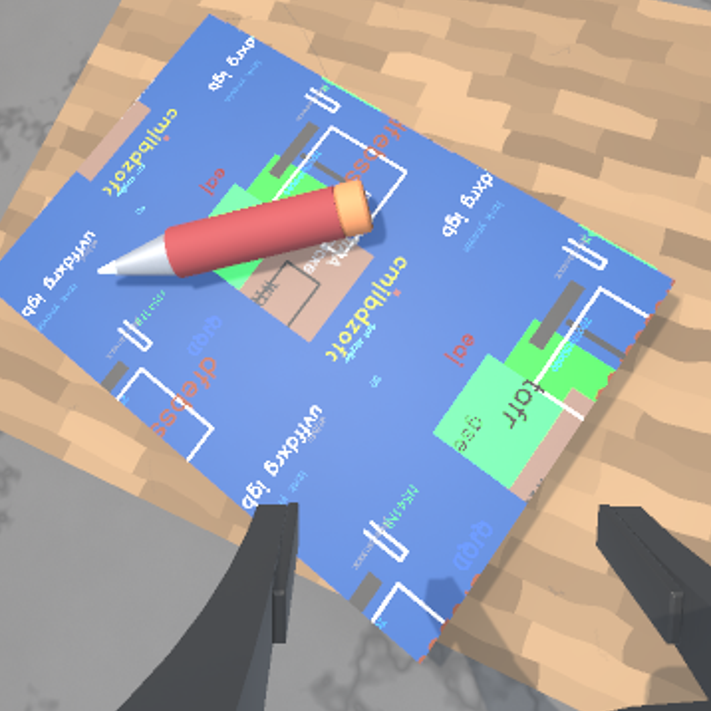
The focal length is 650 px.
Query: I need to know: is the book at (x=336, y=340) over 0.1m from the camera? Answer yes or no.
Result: yes
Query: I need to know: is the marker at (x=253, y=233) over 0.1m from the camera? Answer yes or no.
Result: yes
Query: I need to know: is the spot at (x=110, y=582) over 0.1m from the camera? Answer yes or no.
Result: yes
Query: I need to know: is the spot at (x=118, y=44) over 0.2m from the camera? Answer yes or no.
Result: yes
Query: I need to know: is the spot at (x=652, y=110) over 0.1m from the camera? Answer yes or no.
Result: yes
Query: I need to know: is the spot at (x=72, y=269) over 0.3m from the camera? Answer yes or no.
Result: no
